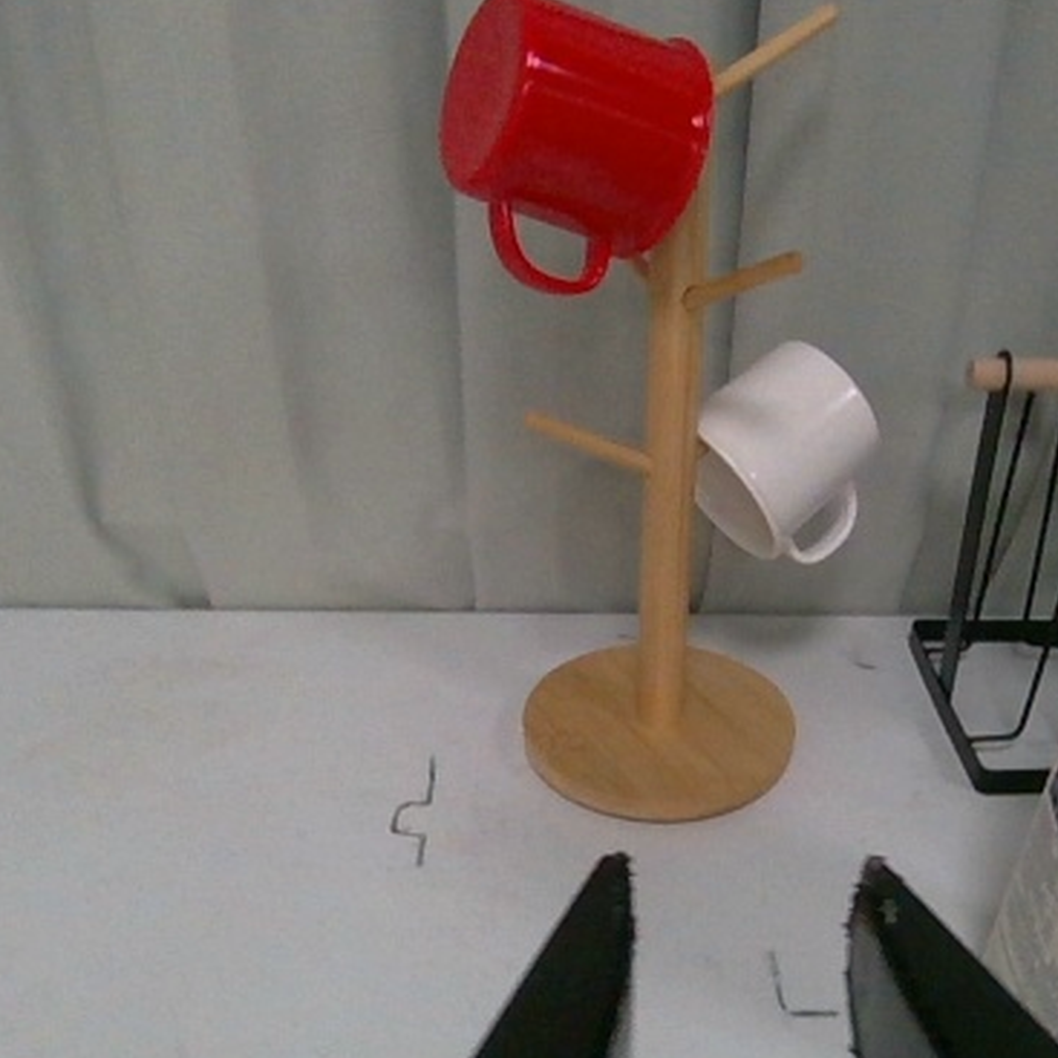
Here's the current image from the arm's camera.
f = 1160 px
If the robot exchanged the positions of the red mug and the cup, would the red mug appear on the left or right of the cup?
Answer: right
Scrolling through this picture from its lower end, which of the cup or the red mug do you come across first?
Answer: the cup
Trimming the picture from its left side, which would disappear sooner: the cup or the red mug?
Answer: the red mug
